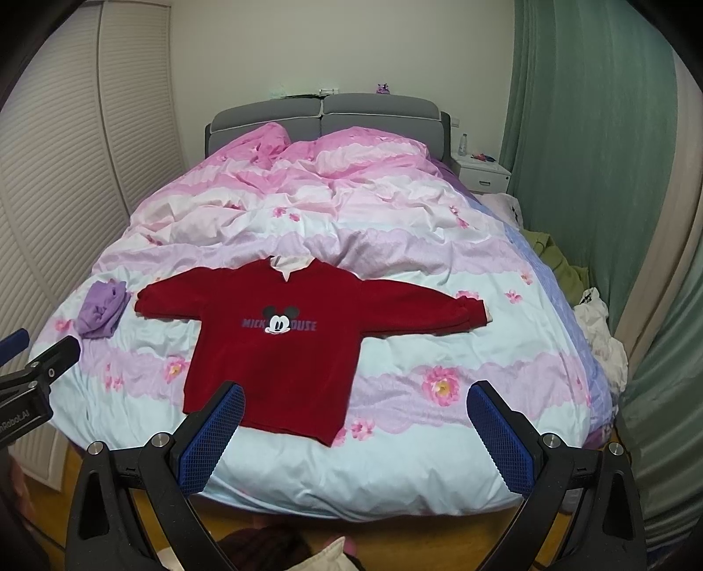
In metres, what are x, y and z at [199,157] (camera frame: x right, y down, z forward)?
(-1.497, -1.377, 1.985)

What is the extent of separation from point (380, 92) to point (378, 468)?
92.90 inches

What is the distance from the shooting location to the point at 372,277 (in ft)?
2.20

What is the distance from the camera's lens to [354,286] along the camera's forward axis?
62.9cm

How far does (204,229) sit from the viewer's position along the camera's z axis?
0.72m

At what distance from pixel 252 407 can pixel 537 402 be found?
561mm

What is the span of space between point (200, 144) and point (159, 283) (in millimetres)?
2119

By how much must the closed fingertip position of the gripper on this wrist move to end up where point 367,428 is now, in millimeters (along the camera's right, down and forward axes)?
(20, 181, 296)

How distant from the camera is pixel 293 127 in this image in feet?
5.44

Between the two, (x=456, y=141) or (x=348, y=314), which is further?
(x=456, y=141)

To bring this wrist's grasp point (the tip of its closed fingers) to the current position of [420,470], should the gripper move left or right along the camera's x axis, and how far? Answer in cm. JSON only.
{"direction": "right", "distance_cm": 10.3}

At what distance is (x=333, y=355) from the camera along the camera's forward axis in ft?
1.69

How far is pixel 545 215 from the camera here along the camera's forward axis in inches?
58.56

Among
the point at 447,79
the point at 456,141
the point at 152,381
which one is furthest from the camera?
the point at 456,141

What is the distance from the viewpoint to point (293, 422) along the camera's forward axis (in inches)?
16.63

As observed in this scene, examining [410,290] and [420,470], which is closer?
[420,470]

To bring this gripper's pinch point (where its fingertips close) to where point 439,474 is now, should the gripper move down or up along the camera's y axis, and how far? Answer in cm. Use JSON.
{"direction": "down", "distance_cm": 24.5}

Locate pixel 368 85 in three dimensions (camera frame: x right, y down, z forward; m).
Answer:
(0.104, -1.736, 1.655)

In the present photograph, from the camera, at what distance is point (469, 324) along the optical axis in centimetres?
54.3

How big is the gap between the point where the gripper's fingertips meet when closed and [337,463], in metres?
0.33

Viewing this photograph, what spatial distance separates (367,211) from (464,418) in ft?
1.99

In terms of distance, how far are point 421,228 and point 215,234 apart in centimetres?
60.7

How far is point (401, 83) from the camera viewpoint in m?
1.62

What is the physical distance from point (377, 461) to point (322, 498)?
0.11 m

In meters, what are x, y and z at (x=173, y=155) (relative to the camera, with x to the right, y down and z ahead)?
(-1.678, -1.340, 1.792)

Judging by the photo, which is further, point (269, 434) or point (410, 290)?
point (410, 290)

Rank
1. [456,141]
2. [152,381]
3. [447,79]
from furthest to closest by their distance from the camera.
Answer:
[456,141]
[447,79]
[152,381]
